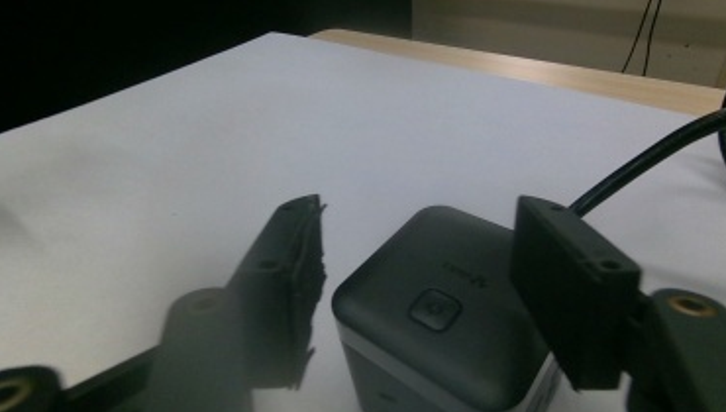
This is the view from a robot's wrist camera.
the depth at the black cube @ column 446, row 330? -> I'd estimate 4.3 in.
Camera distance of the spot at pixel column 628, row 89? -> I'd say 13.8 in.
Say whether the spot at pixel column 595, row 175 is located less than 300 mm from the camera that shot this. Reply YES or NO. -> YES.
